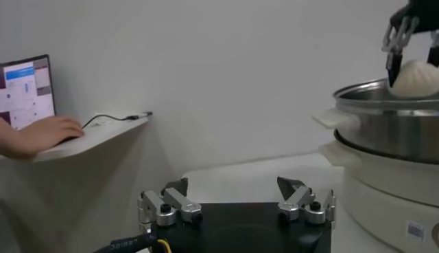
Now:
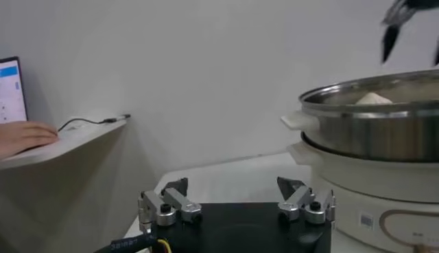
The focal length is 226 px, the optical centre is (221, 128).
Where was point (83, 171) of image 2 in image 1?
[105, 167]
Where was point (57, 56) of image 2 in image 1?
[83, 53]
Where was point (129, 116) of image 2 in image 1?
[152, 114]
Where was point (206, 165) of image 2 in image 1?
[226, 164]
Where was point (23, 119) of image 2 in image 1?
[51, 114]
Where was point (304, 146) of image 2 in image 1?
[339, 146]
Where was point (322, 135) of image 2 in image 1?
[361, 134]
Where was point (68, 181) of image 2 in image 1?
[92, 176]
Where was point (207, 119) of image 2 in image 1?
[229, 118]
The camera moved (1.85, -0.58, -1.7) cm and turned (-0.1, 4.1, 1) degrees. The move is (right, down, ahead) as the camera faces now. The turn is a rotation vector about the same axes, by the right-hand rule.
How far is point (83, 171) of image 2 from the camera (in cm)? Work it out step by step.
Same point in image 1: (105, 167)
Lens distortion: small
With the camera's turn undone = (105, 167) rotated by (0.1, -4.1, -1) degrees = (85, 170)
Shift in x = 85 − 83 = 2 px, too small to triangulate
Depth by eye ≈ 80.6 cm
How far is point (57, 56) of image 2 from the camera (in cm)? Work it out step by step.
Same point in image 1: (83, 53)
Lens distortion: small
With the camera's turn undone = (83, 53) rotated by (0.1, -4.1, -1) degrees = (58, 52)
Shift in y = 52 − 56 = -4 px, too small to triangulate
Depth by eye ≈ 71.2 cm
